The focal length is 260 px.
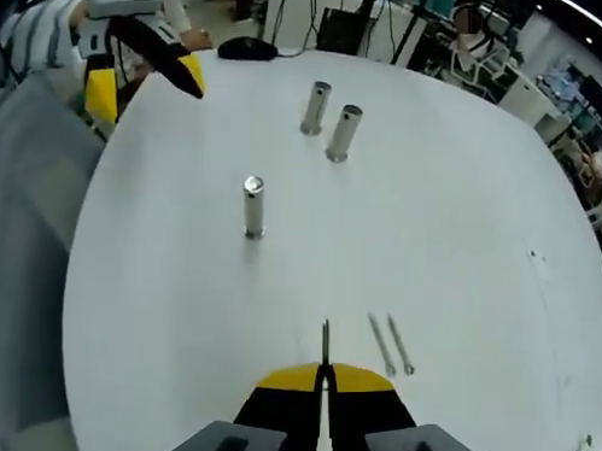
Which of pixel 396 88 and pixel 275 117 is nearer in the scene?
pixel 275 117

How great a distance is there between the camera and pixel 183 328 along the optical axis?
168mm

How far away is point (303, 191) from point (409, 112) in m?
0.268

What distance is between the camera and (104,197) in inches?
8.38

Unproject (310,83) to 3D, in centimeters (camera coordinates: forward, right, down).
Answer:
(36.3, 1.1, -22.7)

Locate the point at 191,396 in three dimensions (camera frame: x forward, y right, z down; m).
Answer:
(0.143, -0.083, 0.120)

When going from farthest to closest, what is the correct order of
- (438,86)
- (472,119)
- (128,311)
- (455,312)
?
(438,86) > (472,119) > (455,312) > (128,311)

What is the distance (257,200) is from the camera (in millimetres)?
171

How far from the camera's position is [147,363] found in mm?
148

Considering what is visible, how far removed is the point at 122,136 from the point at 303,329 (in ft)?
1.041

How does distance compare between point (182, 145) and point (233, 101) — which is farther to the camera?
point (233, 101)

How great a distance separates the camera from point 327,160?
0.902ft

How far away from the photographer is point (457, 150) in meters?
0.348

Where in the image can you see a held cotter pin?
[326,341]

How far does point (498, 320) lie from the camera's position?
207 mm

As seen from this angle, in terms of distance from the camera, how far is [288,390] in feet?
0.252

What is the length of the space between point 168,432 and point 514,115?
362.3cm

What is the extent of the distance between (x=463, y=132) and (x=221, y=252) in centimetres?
45.9
